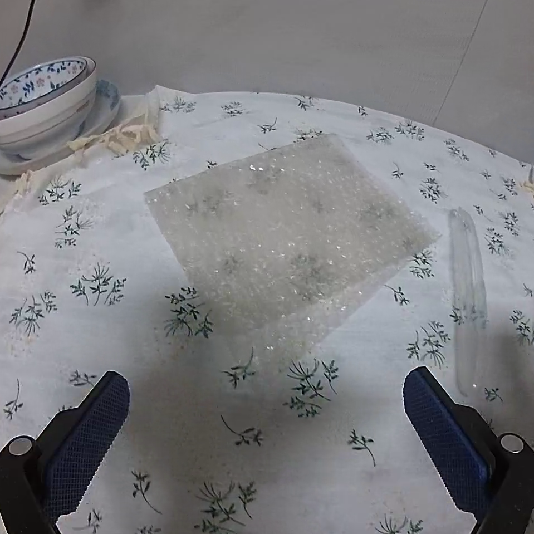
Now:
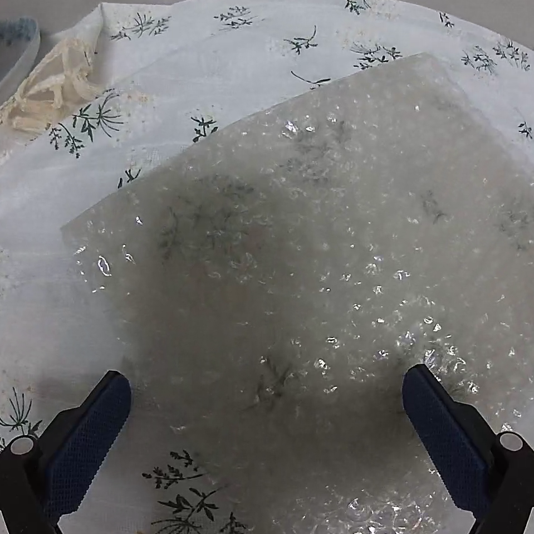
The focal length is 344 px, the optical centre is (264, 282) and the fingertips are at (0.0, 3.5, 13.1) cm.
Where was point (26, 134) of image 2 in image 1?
[113, 152]
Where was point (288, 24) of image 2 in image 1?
[261, 115]
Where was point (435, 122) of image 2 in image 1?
[327, 169]
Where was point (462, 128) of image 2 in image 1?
[344, 172]
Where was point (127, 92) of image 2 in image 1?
[175, 142]
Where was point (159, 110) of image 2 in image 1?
[188, 154]
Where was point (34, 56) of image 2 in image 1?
[117, 111]
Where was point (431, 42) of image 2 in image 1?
[347, 126]
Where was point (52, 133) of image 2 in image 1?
[134, 154]
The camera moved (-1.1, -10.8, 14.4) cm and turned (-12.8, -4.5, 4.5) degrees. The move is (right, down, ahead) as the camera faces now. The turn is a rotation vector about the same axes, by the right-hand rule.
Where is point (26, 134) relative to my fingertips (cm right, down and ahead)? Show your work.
Match in image 1: (113, 152)
Lens distortion: too large to triangulate
Estimated depth ≈ 14.2 cm
Right of the camera ≈ -13.1 cm
Down from the camera ≈ -8.2 cm
From the fingertips = (right, down, depth) - fingertips = (-13.1, -8.2, 14.2) - (0.0, 3.5, 13.1) = (-13.1, -11.7, 1.1) cm
Would the fingertips close on that exact spot? no
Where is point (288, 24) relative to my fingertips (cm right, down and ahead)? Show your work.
Match in image 1: (261, 115)
Lens distortion: too large to triangulate
Estimated depth ≈ 18.5 cm
Right of the camera ≈ 1.6 cm
Down from the camera ≈ -17.6 cm
From the fingertips = (right, down, depth) - fingertips = (1.6, -17.6, 18.5) - (0.0, 3.5, 13.1) = (1.6, -21.1, 5.4) cm
Would the fingertips close on that exact spot? no
